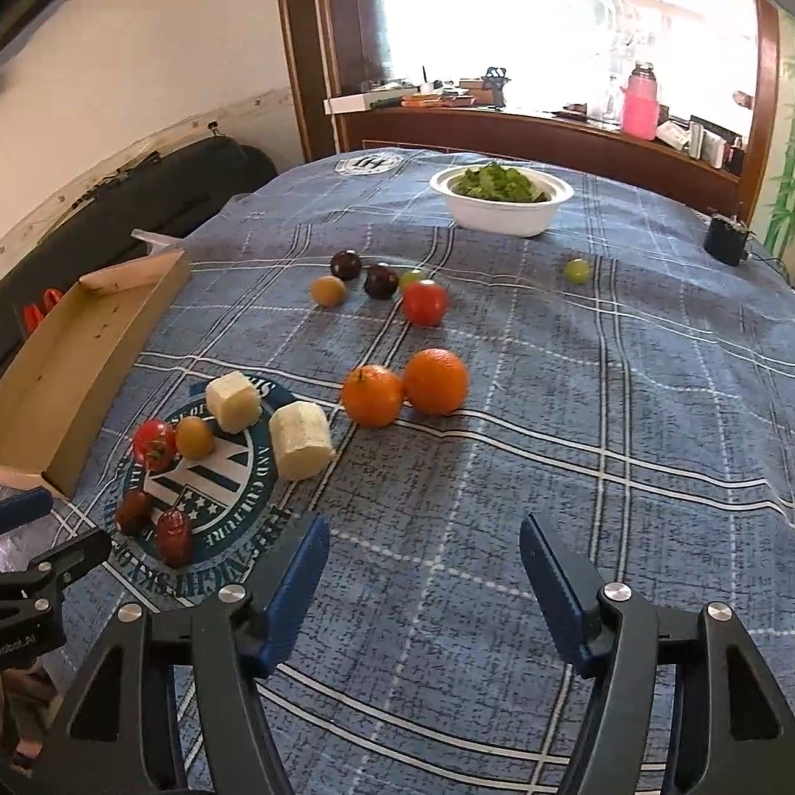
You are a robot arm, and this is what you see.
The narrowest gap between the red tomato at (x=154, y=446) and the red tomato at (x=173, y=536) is 3.9 centimetres.
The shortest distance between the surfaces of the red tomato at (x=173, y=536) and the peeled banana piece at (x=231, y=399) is 5.7 centimetres.
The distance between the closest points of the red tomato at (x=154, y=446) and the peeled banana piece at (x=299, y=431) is 7.3 centimetres.
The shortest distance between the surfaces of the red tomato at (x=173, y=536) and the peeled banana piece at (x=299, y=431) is 5.8 centimetres.
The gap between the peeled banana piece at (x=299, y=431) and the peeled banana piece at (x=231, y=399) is 3.4 centimetres.
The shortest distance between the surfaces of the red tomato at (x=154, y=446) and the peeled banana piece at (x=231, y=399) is 2.6 centimetres.
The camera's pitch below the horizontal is 48°.
